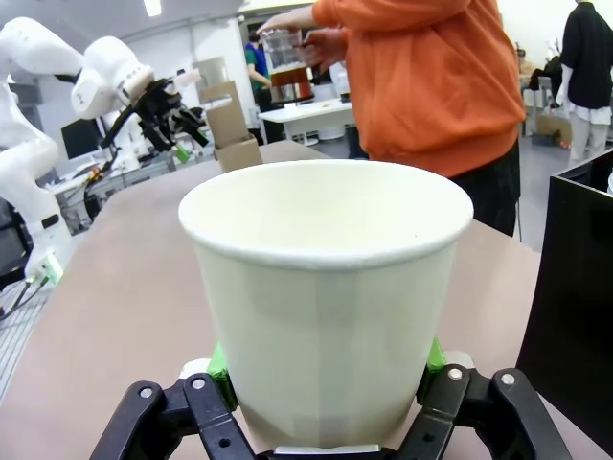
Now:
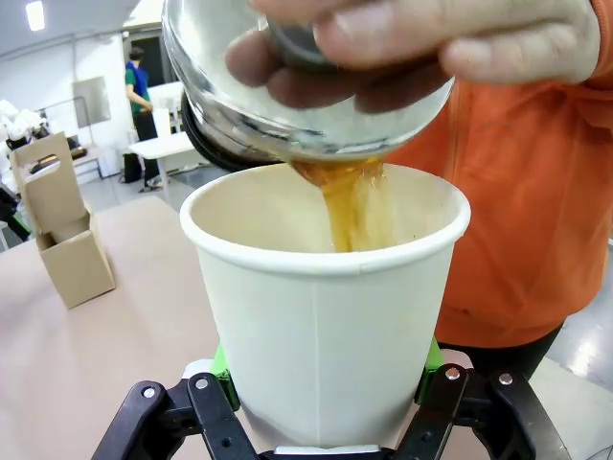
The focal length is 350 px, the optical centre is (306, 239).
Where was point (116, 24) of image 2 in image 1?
[231, 9]
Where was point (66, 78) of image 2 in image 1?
[186, 58]
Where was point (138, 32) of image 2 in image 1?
[253, 16]
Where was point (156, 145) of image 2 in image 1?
[283, 113]
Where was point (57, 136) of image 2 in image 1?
[230, 83]
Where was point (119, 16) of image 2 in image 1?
[232, 2]
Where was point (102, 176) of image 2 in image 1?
hidden
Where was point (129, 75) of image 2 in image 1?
[250, 55]
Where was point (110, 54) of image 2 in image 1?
[227, 36]
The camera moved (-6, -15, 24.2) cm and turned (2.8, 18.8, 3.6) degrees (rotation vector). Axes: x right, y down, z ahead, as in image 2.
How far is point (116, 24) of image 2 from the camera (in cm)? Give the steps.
In image 1: (231, 9)
Lens distortion: too large to triangulate
Depth ≈ 431.0 cm
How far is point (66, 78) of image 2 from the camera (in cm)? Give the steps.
In image 1: (186, 58)
Lens distortion: too large to triangulate
Depth ≈ 436.7 cm
